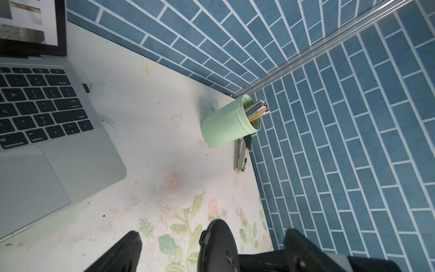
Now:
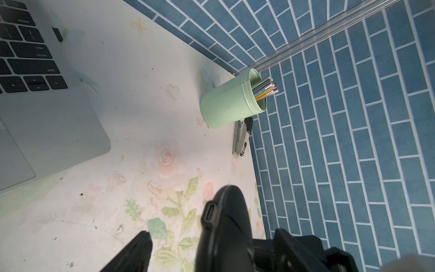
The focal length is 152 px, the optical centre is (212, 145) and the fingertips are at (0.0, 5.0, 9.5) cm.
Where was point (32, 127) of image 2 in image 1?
[68, 163]
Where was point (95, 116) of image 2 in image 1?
[114, 148]
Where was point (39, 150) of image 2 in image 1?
[73, 181]
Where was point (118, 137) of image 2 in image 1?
[132, 164]
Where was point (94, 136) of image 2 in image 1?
[113, 165]
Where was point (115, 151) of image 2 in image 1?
[130, 177]
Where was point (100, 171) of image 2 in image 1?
[118, 195]
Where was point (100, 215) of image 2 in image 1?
[119, 233]
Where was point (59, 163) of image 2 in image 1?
[87, 191]
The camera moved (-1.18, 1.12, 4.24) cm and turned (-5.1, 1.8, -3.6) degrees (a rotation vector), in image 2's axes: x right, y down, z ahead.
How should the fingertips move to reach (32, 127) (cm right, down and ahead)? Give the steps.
Same point in image 1: (68, 163)
Lens distortion: small
Corrected for the turn = (68, 163) rotated by (5.1, -1.8, 3.6) degrees = (59, 140)
Shift in x = 59 - 32 = 27 px
Pixels from centre = 59 - 212 = -153 px
Depth = (focal length * move right - pixels from centre * move ahead) / shift = (152 * (-1.18) - (-153) * 4.24) / 27 = (-179.36 - (-648.72)) / 27 = 469.36 / 27 = 17.4 cm
Right of the camera = (x - centre x) * depth / focal length = (32 - 212) * 17.4 / 152 = -20.6 cm
Down from the camera = (y - centre y) * depth / focal length = (127 - 145) * 17.4 / 152 = -2.1 cm
From the fingertips = (right, down, depth) - fingertips = (-20.6, -2.1, 17.4) - (0.0, 5.0, 9.5) = (-20.6, -7.1, 7.9) cm
If I closed now, would that point be between the fingertips? no
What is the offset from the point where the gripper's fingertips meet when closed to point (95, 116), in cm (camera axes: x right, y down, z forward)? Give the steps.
Same point in image 1: (114, 148)
Lens distortion: small, but non-square pixels can throw off triangulation
Depth: about 23.1 cm
Right of the camera: about -17.8 cm
Down from the camera: about -4.2 cm
From the fingertips = (right, down, depth) - fingertips = (-17.8, -4.2, 23.1) - (0.0, 5.0, 9.5) = (-17.8, -9.2, 13.6) cm
If I closed now, would that point be between the fingertips? no
